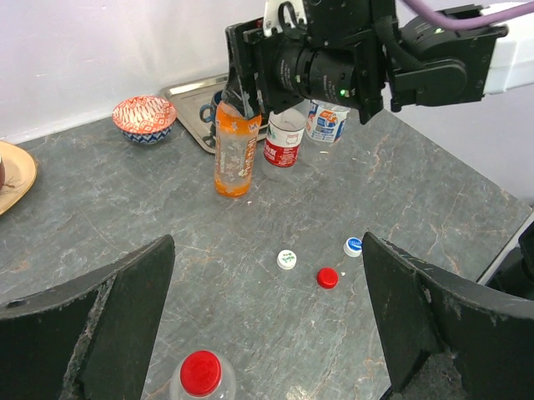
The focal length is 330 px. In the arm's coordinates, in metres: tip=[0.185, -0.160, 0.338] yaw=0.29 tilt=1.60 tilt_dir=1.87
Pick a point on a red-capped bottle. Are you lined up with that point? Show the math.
Red-capped bottle: pixel (201, 376)
Going straight down, the gripper lands at: (237, 378)
Error right in the picture: about -0.031 m
Error up in the picture: about -0.021 m
Picture right, in the arm's axes = (cos(yaw), sin(yaw)) = (cos(0.29), sin(0.29)) = (0.958, 0.286)
Picture up, in the arm's axes = (-sin(yaw), cos(yaw)) = (-0.286, 0.958)
Move = error right * picture right + error up * picture up = -0.031 * (0.958, 0.286) + (-0.021) * (-0.286, 0.958) = (-0.024, -0.029) m
New position = tip + move = (0.185, -0.160) + (-0.024, -0.029) = (0.161, -0.189) m
Distance to move = sqrt((-0.024)^2 + (-0.029)^2) = 0.038 m
Lined up (within 0.02 m)? 0.038 >= 0.02, so no
